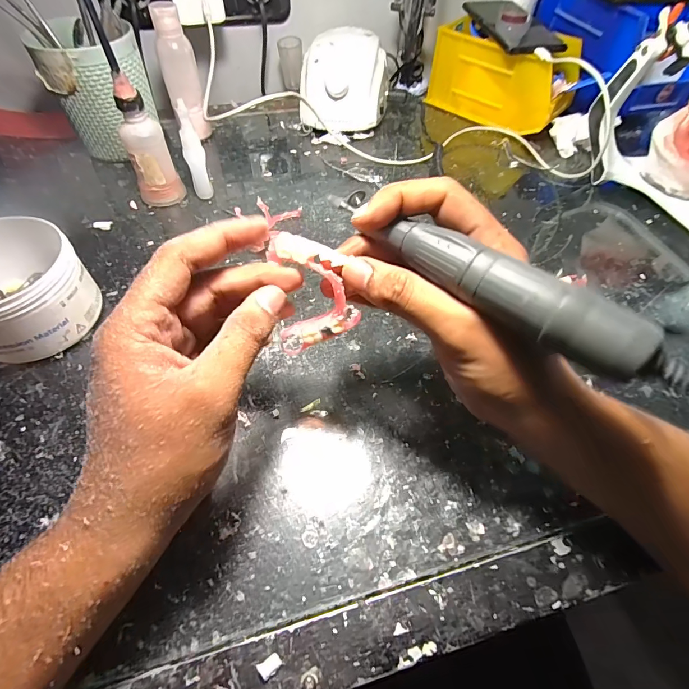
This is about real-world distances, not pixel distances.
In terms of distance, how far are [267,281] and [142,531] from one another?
12.6 cm

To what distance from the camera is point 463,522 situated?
0.229 metres

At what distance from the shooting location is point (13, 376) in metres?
0.273

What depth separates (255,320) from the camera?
18.3 cm

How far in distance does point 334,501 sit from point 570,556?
140mm

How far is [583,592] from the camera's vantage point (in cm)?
21.1

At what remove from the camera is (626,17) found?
1.456ft

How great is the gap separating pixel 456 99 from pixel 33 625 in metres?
0.633

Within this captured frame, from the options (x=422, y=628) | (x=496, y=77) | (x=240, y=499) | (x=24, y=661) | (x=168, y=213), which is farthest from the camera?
(x=496, y=77)

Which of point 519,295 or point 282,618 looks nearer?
point 519,295

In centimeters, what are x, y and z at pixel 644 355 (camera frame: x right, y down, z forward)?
(10.7, 0.4, 13.6)

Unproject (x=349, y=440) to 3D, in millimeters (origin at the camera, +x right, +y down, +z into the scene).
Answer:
(4, 65, 257)

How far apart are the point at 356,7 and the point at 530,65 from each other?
252 mm

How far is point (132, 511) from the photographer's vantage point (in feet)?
0.500

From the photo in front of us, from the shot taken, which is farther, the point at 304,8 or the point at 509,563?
the point at 304,8

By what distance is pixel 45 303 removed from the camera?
0.254m

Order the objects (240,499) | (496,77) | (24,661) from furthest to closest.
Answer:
(496,77) → (240,499) → (24,661)

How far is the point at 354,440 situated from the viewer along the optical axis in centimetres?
25.7

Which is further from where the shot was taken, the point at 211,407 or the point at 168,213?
the point at 168,213

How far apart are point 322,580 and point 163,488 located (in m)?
0.108

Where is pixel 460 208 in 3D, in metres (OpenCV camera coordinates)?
(0.056, -0.066, 0.184)

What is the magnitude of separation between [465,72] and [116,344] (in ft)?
1.774

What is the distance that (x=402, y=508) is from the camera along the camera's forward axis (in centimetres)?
23.1
